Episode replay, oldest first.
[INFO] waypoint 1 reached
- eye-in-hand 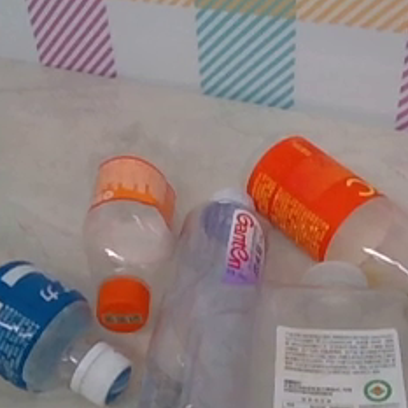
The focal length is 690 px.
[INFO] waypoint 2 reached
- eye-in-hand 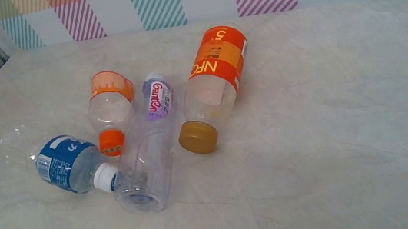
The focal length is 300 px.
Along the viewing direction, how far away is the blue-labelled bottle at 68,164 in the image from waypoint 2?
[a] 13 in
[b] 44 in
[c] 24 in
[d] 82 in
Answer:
[a] 13 in
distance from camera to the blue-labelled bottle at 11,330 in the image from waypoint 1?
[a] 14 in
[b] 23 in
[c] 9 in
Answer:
[a] 14 in
